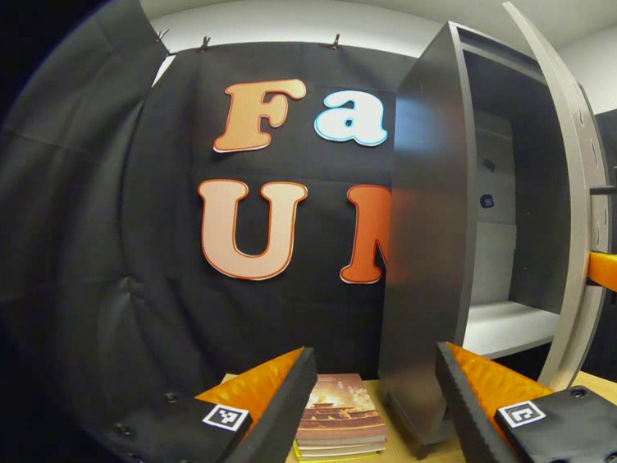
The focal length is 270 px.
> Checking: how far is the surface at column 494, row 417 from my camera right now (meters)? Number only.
0.052
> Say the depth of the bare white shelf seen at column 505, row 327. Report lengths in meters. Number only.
0.348
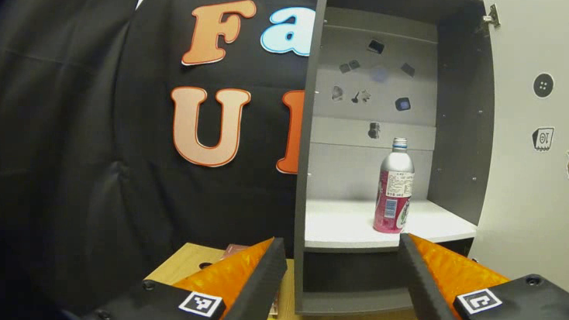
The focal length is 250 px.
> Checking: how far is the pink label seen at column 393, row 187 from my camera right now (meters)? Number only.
0.402
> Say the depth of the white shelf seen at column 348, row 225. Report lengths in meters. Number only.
0.456
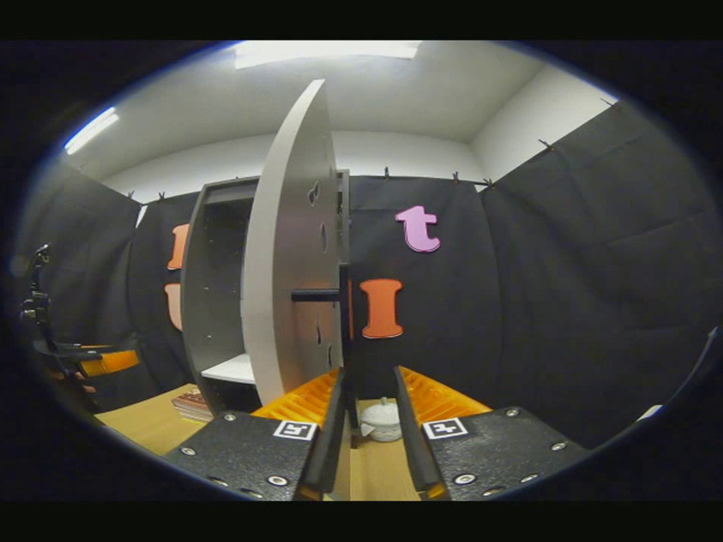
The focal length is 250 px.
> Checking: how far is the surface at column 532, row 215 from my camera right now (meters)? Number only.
0.876
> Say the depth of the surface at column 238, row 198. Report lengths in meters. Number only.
0.621
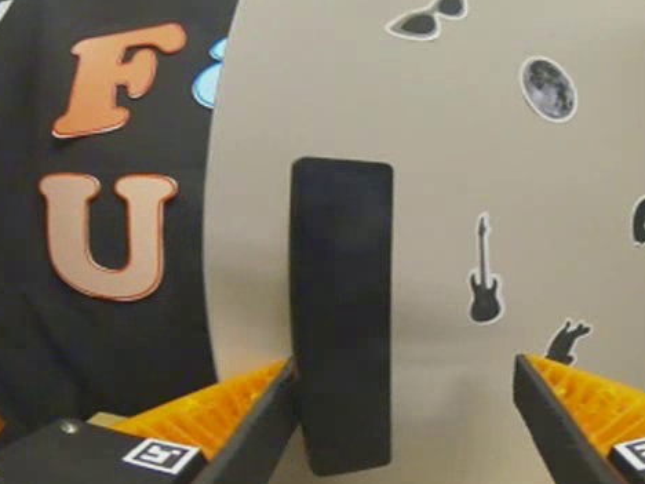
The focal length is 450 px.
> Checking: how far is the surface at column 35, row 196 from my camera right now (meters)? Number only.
0.796
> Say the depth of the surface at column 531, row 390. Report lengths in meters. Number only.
0.123
